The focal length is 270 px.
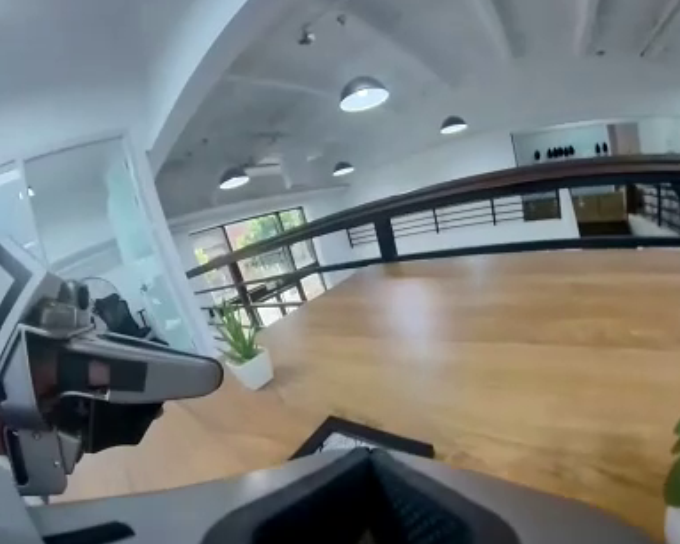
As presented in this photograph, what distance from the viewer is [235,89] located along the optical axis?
11.213ft

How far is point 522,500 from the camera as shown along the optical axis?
0.05 meters

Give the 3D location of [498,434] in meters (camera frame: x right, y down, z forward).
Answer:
(0.128, 0.129, 0.170)

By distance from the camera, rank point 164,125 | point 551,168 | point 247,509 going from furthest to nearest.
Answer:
point 164,125, point 551,168, point 247,509

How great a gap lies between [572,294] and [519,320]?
0.13 meters

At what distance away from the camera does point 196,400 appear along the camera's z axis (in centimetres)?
37.6

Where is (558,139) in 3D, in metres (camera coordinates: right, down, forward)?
(4.254, -2.879, 4.276)

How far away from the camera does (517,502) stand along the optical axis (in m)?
0.05

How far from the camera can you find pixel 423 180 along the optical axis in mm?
5733

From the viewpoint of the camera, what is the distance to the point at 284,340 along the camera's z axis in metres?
0.51

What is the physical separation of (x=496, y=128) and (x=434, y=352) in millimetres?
5950

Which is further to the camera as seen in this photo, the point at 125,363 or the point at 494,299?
the point at 494,299

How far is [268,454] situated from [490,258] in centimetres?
66.6

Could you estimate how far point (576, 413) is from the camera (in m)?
0.15

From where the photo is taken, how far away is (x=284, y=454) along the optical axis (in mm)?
222

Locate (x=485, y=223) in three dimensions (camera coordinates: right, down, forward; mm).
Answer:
(3000, -1105, 5183)

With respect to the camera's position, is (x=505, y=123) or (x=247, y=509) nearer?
(x=247, y=509)

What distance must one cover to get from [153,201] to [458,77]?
5.04 m

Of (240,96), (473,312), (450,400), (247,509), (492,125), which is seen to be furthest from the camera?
(492,125)

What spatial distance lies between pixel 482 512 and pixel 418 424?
0.611 ft

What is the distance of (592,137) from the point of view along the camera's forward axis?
385.9cm

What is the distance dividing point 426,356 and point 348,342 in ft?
0.48
